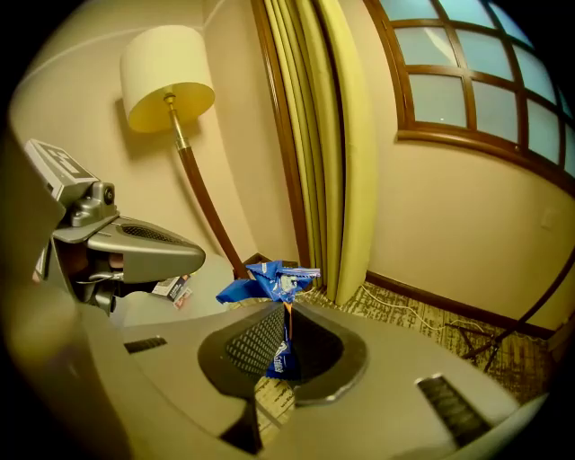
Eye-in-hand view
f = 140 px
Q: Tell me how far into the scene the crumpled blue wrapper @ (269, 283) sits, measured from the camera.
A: The z-distance from the camera to the crumpled blue wrapper @ (269, 283) is 108 mm.
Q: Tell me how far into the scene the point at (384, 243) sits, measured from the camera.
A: The z-distance from the camera to the point at (384, 243) is 690 mm.
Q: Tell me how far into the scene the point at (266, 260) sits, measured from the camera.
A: The z-distance from the camera to the point at (266, 260) is 1216 mm.
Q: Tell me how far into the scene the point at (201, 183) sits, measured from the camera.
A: The z-distance from the camera to the point at (201, 183) is 561 mm.
